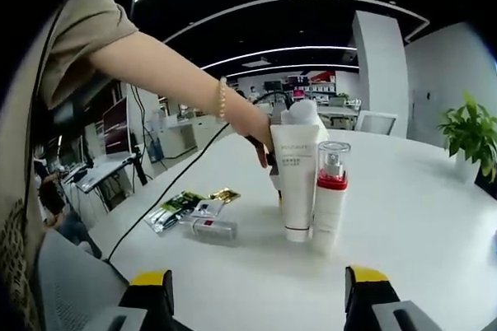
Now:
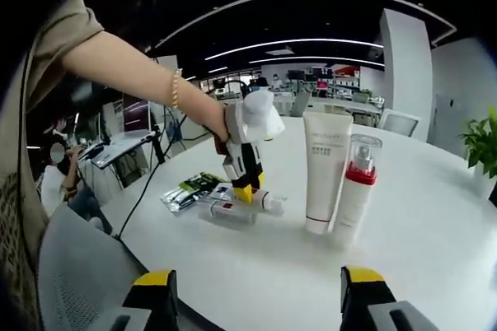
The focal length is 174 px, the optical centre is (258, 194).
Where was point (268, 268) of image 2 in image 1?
[252, 280]
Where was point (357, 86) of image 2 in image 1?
[333, 90]
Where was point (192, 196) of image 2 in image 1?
[175, 215]
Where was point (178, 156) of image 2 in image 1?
[160, 175]
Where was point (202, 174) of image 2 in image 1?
[183, 194]
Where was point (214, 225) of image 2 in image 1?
[198, 242]
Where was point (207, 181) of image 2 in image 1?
[188, 200]
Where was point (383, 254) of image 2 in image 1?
[367, 254]
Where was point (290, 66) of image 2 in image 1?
[266, 77]
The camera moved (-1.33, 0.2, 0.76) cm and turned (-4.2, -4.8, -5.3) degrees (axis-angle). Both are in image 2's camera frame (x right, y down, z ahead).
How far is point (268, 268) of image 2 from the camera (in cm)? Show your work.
In image 1: (252, 280)
Lens distortion: too large to triangulate
Depth by eye ~ 22.8 cm
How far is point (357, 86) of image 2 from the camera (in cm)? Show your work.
In image 1: (333, 90)
Lens distortion: too large to triangulate
Depth by eye ~ 394.3 cm
